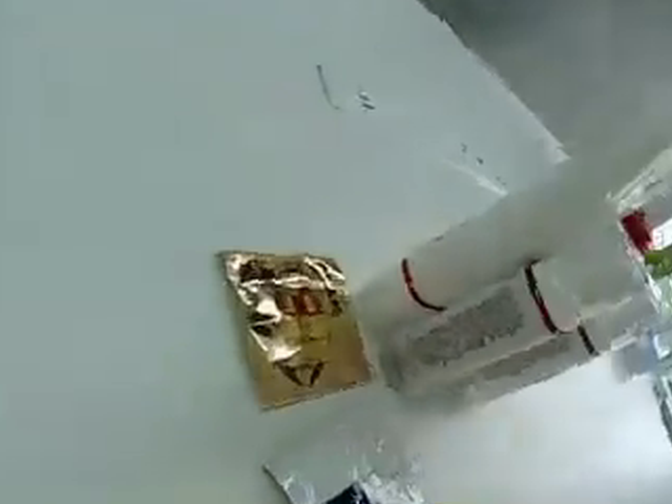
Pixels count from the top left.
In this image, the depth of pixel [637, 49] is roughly 196cm.
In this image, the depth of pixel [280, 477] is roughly 14cm.
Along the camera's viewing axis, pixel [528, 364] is 19cm out.
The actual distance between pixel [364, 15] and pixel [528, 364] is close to 47cm.
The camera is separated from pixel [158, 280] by 15cm.
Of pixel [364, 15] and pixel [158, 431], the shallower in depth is pixel [158, 431].
